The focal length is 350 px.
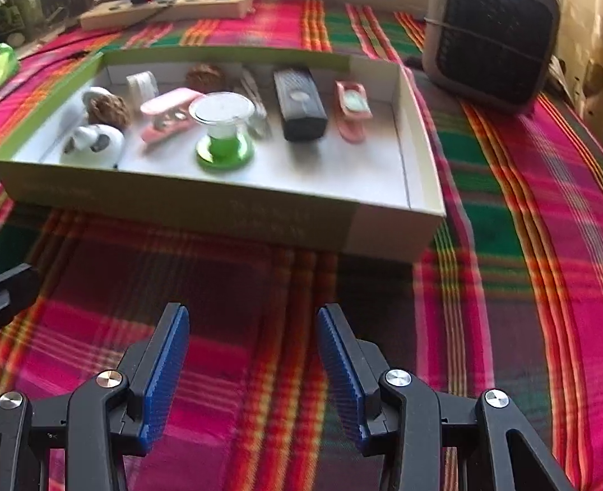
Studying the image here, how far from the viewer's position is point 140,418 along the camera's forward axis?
0.07 m

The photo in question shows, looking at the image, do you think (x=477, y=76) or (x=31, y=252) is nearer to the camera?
(x=31, y=252)

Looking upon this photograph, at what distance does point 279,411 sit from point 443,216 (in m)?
0.10

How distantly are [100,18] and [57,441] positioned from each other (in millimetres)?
525

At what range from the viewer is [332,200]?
129 mm

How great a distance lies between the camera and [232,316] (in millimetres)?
137

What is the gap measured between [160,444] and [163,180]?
103mm

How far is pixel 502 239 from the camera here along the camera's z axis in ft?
0.57

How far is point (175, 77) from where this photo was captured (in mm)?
234

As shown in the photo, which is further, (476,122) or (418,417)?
(476,122)

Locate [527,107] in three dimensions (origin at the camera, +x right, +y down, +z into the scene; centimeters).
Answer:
(20.6, -11.5, 24.2)

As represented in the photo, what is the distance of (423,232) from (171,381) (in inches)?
4.30

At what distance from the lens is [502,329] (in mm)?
142

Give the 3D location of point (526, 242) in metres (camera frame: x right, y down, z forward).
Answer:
(0.136, 0.000, 0.175)

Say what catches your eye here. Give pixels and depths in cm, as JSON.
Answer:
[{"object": "small heater", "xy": [491, 29], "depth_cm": 20.7}, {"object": "black remote", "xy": [300, 105], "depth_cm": 19.1}, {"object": "shallow green-and-white box", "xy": [196, 200], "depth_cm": 13.6}, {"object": "green-based spool", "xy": [225, 130], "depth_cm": 17.0}]

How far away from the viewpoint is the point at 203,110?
16.5cm

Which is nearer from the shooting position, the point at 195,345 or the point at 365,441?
the point at 365,441

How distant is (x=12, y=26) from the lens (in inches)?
13.32
